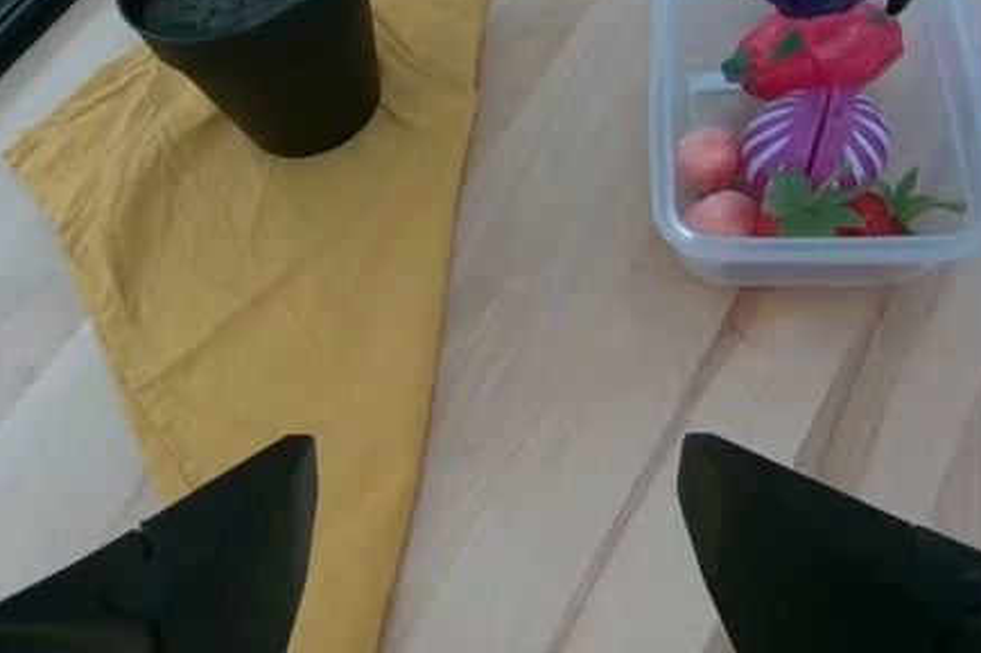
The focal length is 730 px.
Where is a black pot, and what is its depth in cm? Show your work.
Location: (288, 75)
Endpoints: (148, 44), (374, 44)
Span in pixels = 374 - 148 = 226 px
Physical span: about 10.5 cm
Distance = focal length * physical span / span in pixels = 730 * 10.5 / 226 = 33.9 cm
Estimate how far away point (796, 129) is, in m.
0.29
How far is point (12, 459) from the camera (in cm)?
34.9
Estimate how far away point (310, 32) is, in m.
0.32
